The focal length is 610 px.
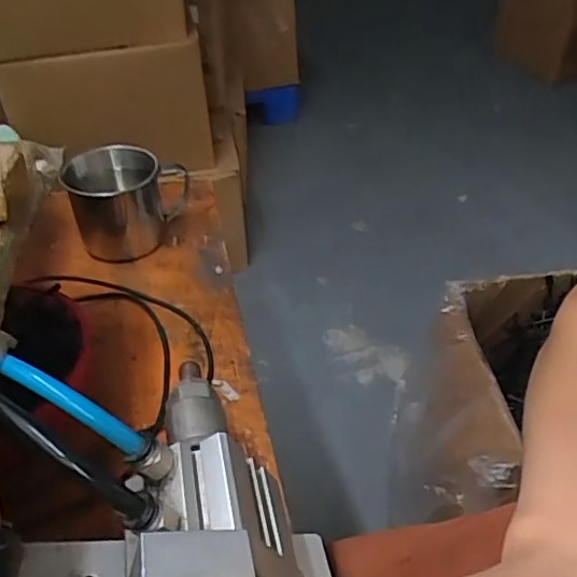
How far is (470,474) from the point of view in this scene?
2.299 ft

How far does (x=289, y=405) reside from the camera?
4.272ft

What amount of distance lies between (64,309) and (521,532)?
283mm

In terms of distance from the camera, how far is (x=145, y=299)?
0.457 metres

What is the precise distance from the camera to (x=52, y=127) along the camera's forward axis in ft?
4.529

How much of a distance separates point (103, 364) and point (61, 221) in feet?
0.568

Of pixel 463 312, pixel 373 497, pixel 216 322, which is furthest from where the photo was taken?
pixel 373 497

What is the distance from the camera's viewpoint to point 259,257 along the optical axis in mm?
1760

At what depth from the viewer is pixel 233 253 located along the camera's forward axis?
5.451 ft

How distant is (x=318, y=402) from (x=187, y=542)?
3.690 ft

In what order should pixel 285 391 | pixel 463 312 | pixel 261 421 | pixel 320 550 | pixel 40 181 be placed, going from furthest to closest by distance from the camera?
pixel 285 391 → pixel 463 312 → pixel 261 421 → pixel 40 181 → pixel 320 550

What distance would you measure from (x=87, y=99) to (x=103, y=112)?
7.8cm

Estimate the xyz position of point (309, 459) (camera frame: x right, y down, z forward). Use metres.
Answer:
(0.042, 0.340, 1.208)

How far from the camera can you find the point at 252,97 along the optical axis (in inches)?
88.48

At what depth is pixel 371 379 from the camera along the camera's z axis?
1.373 m

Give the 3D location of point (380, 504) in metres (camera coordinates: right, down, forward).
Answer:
(0.174, 0.408, 1.145)

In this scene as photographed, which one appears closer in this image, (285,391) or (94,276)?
(94,276)

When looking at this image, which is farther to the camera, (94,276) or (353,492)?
(353,492)

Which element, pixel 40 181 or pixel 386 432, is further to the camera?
pixel 386 432

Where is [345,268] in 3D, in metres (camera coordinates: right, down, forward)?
(0.143, -0.050, 1.534)

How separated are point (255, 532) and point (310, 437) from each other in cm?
103.8

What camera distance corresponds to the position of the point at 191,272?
18.84 inches

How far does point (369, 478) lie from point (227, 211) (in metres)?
0.755
